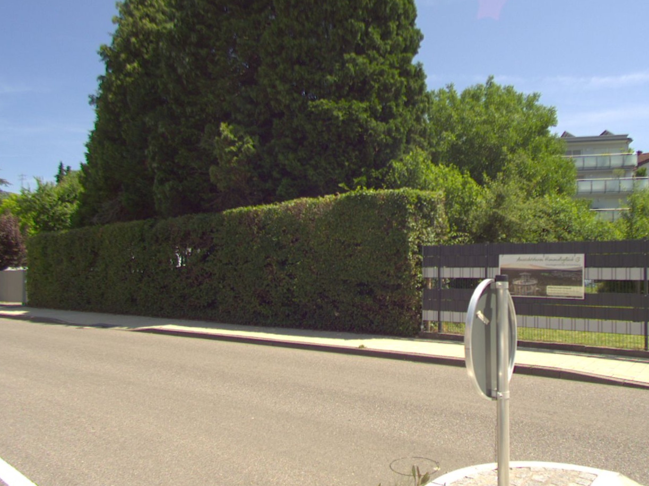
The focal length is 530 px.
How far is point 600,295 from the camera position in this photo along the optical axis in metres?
7.86

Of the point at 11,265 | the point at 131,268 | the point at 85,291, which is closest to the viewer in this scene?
the point at 131,268

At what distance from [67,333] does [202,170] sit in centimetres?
559

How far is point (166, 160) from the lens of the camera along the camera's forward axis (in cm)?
1687

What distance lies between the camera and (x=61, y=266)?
19.4 meters

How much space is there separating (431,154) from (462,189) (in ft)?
6.85

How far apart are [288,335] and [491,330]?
401 centimetres

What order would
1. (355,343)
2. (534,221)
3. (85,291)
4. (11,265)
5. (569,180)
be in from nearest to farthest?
1. (355,343)
2. (534,221)
3. (85,291)
4. (11,265)
5. (569,180)

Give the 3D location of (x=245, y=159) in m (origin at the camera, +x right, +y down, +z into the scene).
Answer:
(-1.96, -2.03, 13.49)

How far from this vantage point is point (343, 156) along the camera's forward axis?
43.4 feet

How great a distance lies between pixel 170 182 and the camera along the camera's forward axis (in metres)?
16.5

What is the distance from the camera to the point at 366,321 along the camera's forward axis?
1072cm

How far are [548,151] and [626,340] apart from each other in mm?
37287

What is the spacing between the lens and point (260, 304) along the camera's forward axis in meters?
13.0

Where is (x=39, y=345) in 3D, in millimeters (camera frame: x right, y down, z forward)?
(-5730, 2030, 11066)

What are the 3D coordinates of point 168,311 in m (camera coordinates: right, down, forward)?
(-4.36, 1.90, 15.19)

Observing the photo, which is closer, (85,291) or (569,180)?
(85,291)

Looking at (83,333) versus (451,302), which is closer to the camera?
(451,302)

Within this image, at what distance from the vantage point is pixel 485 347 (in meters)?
8.51

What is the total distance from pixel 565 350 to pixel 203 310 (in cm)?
960

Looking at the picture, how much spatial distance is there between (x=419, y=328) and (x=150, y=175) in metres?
10.7

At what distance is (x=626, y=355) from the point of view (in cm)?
746

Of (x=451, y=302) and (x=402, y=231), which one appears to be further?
(x=402, y=231)
